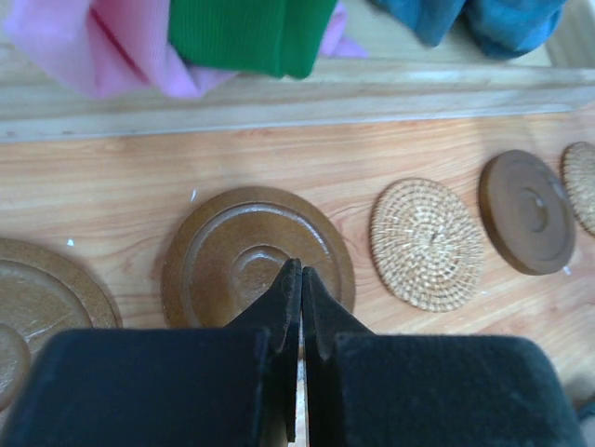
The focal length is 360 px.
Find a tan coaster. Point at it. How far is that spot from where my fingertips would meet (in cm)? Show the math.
Where the fingertips would meet: pixel (301, 272), depth ~ 14.9 cm
Tan coaster: pixel (230, 249), depth ~ 19.6 cm
Ahead = object depth - fingertip depth = 19.6 - 14.9 = 4.7 cm
Right of the fingertips ~ -3.9 cm
Down from the fingertips ~ -0.7 cm
Total distance = sqrt(ahead**2 + right**2 + down**2) = sqrt(4.7**2 + (-3.9)**2 + (-0.7)**2) = 6.1 cm
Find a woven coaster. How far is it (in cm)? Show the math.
Pixel: (424, 232)
Edge pixels: (427, 180), (427, 309)
Size in pixels = 309 - 180 = 129 px
Actual size ~ 9.4 cm
Distance = focal length * actual size / size in pixels = 360 * 9.4 / 129 = 26.2 cm
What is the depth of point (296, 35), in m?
0.118
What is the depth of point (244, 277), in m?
0.197
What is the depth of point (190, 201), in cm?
20.2
